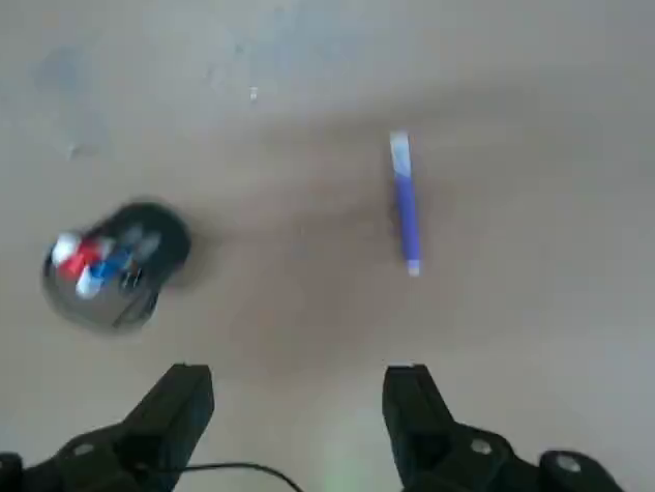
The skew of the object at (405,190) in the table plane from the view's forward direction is 11 degrees.
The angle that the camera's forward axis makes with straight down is 24 degrees.
